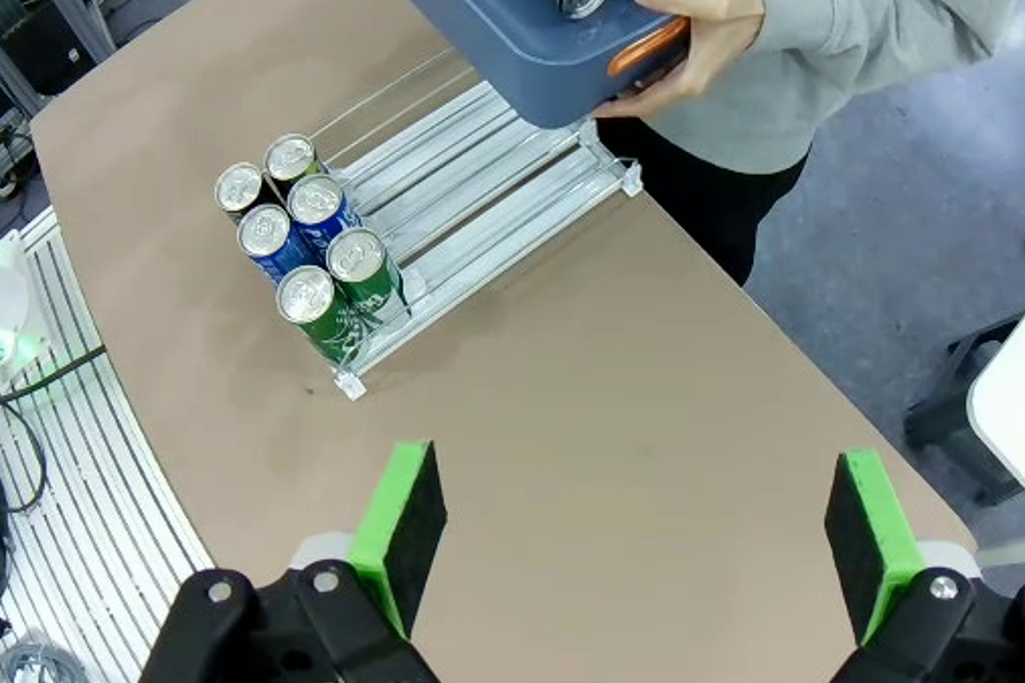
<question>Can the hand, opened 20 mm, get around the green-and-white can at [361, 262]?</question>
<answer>No.</answer>
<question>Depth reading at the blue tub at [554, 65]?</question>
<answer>465 mm.</answer>
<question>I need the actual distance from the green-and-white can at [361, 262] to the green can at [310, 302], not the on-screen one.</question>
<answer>55 mm.</answer>
